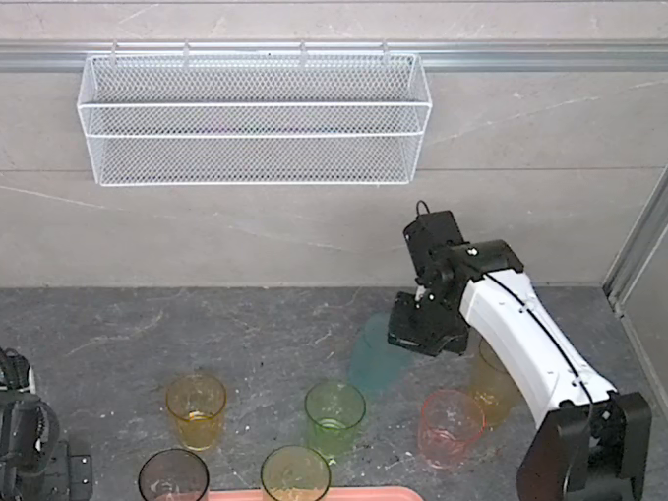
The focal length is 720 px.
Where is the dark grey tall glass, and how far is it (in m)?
(166, 475), 0.843 m
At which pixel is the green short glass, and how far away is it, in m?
(332, 418), 1.047 m
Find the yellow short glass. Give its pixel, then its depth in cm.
(199, 422), 97.2 cm
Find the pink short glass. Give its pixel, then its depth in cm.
(446, 429), 104.1 cm
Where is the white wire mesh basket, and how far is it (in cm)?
(284, 129), 96.5 cm
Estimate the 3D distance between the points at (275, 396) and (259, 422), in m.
0.055
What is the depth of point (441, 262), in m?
0.780
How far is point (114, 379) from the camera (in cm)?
111.5
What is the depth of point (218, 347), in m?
1.158
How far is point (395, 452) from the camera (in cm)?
103.1
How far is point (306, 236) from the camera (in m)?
1.190
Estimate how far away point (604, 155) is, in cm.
107.6
